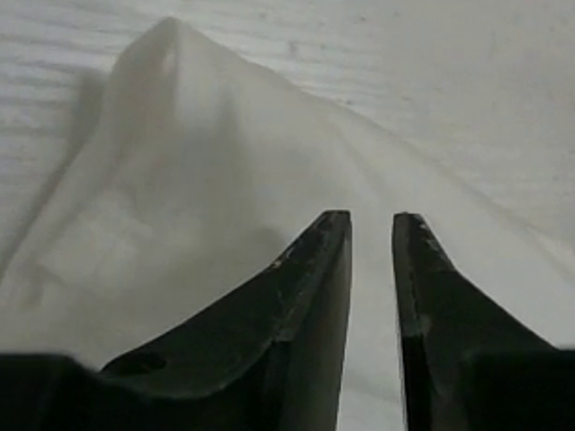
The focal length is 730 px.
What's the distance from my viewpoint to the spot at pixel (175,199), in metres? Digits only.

0.170

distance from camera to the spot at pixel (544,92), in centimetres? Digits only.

26.4

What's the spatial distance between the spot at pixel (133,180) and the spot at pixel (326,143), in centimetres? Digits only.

4.8

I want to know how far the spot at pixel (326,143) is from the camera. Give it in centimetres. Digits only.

18.5

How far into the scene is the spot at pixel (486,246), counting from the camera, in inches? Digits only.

8.9

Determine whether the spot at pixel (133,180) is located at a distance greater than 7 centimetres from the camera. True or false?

True

